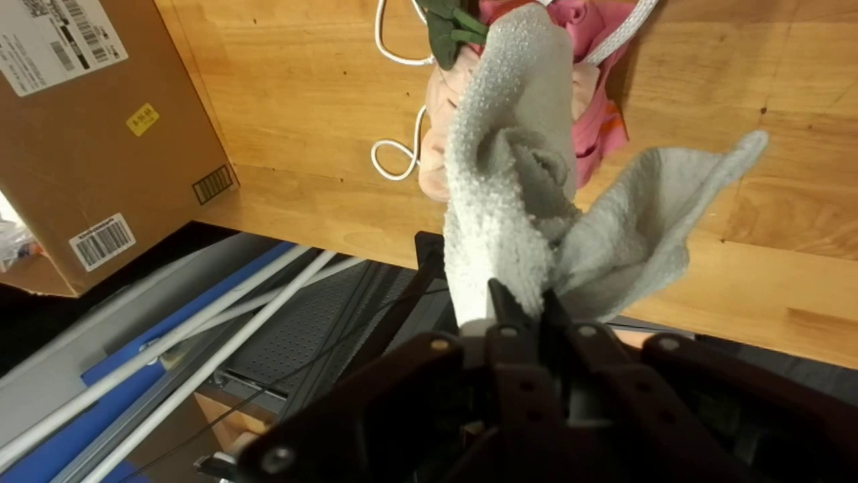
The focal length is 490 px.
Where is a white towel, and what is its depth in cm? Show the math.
Pixel: (496, 215)
Edges: (447, 139), (683, 272)
Size in pixels = sqrt((683 - 447)^2 + (272 - 139)^2) = 271 px
Actual size ≈ 9.4 cm
Distance = focal length * actual size / size in pixels = 490 * 9.4 / 271 = 17.0 cm
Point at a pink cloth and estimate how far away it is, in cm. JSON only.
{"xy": [593, 143], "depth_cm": 46.8}
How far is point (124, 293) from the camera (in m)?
1.245
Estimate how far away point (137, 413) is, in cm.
135.1
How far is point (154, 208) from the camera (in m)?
0.736
